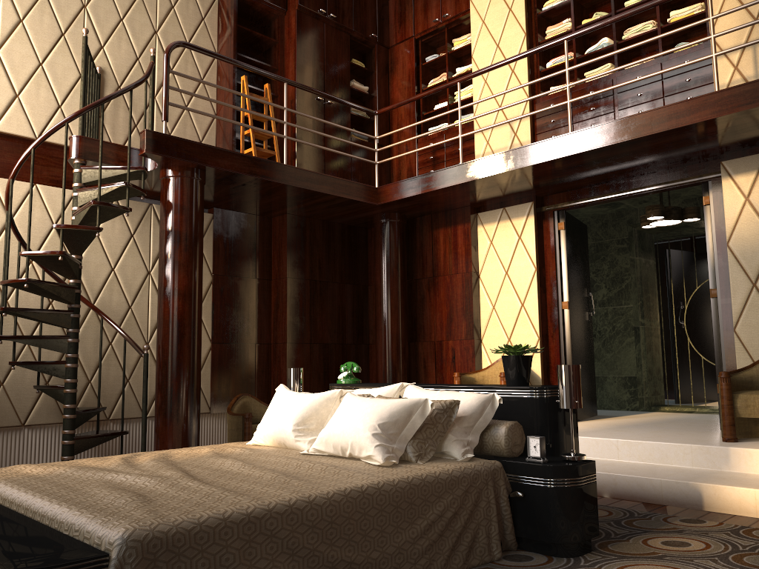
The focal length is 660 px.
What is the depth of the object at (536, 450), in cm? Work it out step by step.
Endpoints: (536, 435), (536, 462)
True size ≈ 10.8 cm
Apparent size = 462 − 435 = 27 px
Distance = focal length × true size ÷ apparent size = 660 × 10.8 ÷ 27 = 264.0 cm
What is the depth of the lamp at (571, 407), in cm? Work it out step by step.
Endpoints: (569, 364), (573, 461)
True size ≈ 40.5 cm
Apparent size = √((573 − 569)² + (461 − 364)²) = 97 px
Distance = focal length × true size ÷ apparent size = 660 × 40.5 ÷ 97 = 275.6 cm
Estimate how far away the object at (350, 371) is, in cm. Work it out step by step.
Endpoints: (337, 381), (361, 381)
True size ≈ 14.9 cm
Apparent size = 361 − 337 = 24 px
Distance = focal length × true size ÷ apparent size = 660 × 14.9 ÷ 24 = 409.8 cm
